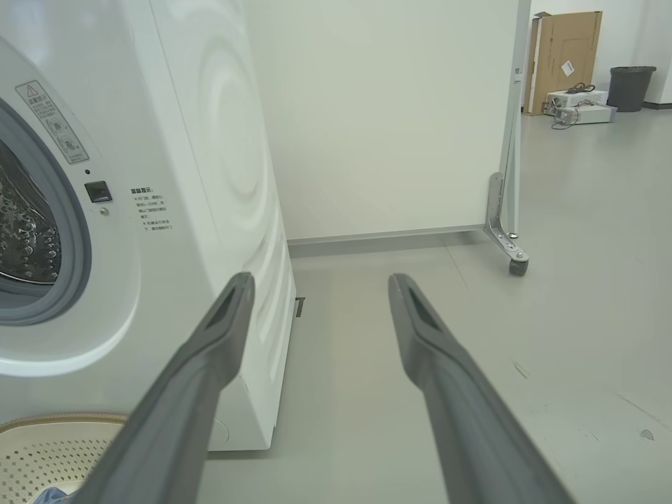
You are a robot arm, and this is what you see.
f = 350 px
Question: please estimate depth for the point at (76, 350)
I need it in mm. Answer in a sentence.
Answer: The distance between the lens and the point at (76, 350) is 436 millimeters.

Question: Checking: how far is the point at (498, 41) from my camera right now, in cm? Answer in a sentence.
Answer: The z-distance from the camera to the point at (498, 41) is 87.1 centimeters.

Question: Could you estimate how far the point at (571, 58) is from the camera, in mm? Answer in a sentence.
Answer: The distance between the lens and the point at (571, 58) is 3042 millimeters.

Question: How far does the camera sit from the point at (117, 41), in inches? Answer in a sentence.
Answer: Measured from the camera, the point at (117, 41) is 10.9 inches away.

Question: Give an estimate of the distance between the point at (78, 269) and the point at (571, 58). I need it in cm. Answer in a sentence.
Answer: In the real scene, the point at (78, 269) and the point at (571, 58) are separated by 380.9 centimeters, point to point.

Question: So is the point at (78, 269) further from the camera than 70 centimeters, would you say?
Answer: No.

